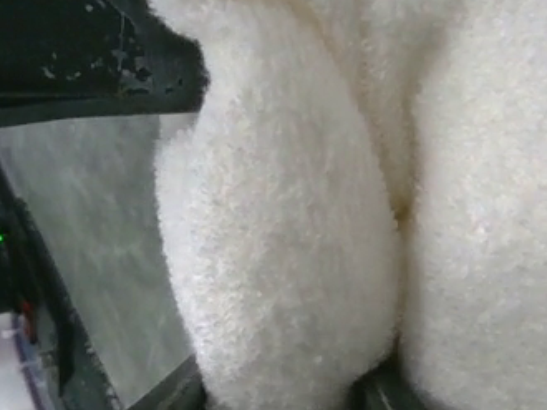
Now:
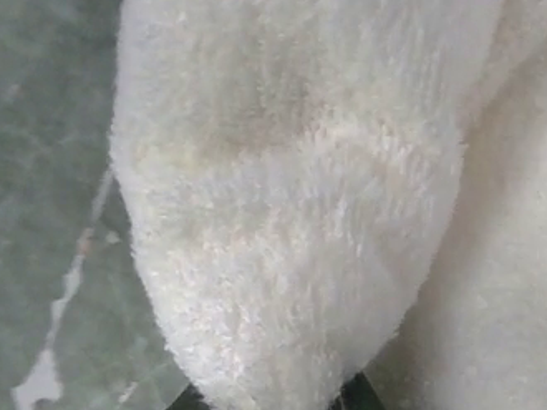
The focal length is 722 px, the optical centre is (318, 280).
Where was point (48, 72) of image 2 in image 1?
hidden
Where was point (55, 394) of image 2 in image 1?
hidden
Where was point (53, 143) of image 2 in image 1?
hidden
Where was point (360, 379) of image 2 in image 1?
moved
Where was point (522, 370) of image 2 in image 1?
out of view
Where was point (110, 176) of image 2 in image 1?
hidden
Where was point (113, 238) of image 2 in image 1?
hidden
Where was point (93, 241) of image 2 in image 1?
hidden
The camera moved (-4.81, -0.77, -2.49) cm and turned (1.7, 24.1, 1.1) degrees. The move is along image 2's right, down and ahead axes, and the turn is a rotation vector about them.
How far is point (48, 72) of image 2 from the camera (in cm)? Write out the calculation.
Same point in image 1: hidden, so can't triangulate
Depth by eye ≈ 21.2 cm
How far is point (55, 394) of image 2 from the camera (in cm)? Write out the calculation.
Same point in image 1: hidden, so can't triangulate
Depth by eye ≈ 24.2 cm
